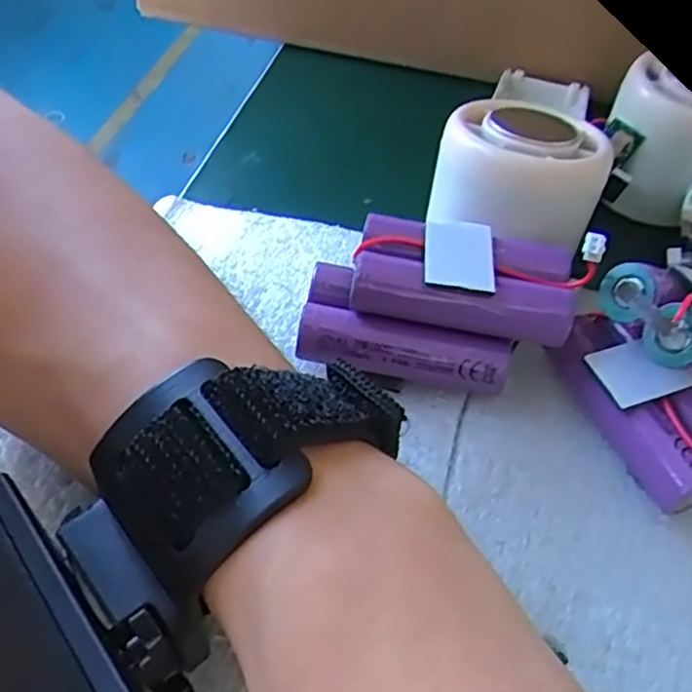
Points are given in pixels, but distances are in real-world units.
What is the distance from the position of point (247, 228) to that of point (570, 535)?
6.34 inches

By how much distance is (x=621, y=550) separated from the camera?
0.195m

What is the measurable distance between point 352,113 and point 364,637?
375mm

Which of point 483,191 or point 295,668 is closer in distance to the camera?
point 295,668

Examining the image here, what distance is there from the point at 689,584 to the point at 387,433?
10.6cm

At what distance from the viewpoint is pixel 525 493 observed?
0.203 meters

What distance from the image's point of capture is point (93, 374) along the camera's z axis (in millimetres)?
154

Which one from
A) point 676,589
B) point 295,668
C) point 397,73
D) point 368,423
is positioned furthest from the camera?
point 397,73

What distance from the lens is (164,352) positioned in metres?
0.156

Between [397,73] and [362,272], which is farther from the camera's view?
[397,73]

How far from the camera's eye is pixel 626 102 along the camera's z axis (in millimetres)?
283

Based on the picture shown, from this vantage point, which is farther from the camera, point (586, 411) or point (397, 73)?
point (397, 73)

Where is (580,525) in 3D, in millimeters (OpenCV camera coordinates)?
(67, 52, 198)

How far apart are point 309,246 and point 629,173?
134 mm

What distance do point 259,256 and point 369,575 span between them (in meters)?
0.165

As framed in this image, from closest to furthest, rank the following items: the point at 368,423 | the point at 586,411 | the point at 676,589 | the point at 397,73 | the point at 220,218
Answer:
1. the point at 368,423
2. the point at 676,589
3. the point at 586,411
4. the point at 220,218
5. the point at 397,73

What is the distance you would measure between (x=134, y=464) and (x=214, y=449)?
0.015 m

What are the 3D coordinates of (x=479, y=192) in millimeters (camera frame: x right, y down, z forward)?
(44, -51, 230)

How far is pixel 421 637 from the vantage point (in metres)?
0.108

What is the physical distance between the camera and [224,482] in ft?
0.399

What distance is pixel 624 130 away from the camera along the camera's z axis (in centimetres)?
27.5

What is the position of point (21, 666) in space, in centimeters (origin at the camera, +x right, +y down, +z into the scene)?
(-6.2, 6.1, 13.1)

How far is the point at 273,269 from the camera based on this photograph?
25.4cm
